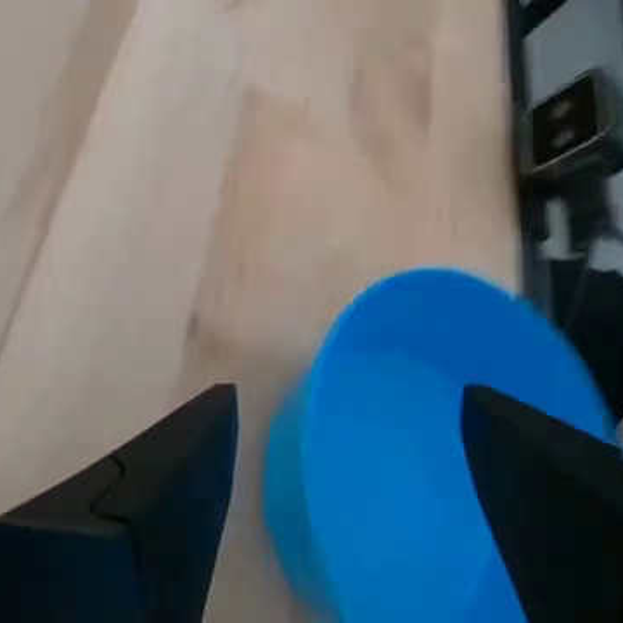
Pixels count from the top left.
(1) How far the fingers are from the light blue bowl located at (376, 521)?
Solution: About 97mm.
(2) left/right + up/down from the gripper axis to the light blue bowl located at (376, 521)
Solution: Right 15mm; down 75mm.
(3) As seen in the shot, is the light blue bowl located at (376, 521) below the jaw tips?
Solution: Yes.
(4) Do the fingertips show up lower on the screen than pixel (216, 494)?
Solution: No.
